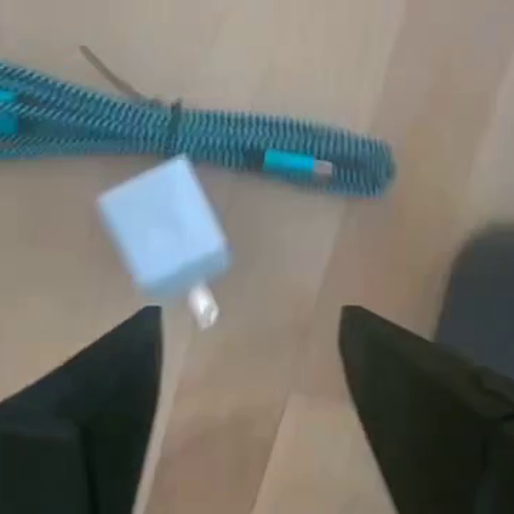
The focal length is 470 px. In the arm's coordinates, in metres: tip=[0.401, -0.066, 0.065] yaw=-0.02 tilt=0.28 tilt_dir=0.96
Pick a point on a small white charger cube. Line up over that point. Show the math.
Small white charger cube: pixel (162, 239)
Spot straight below the gripper: (201, 287)
Offset right in the image ≈ -0.015 m
Offset up in the image ≈ 0.020 m
Image right, in the arm's axes = (cos(yaw), sin(yaw)) = (cos(-0.02), sin(-0.02)) = (1.000, -0.020)
Image up, in the arm's axes = (-sin(yaw), cos(yaw)) = (0.020, 1.000)
Move = offset right × image right + offset up × image up = -0.015 × (1.000, -0.020) + 0.020 × (0.020, 1.000) = (-0.015, 0.020) m
New position = tip + move = (0.401, -0.066) + (-0.015, 0.020) = (0.386, -0.046) m
Length of the move = √((-0.015)² + 0.020²) = 0.025 m
Lined up before the move (within 0.02 m)? 0.025 ≥ 0.02, so no
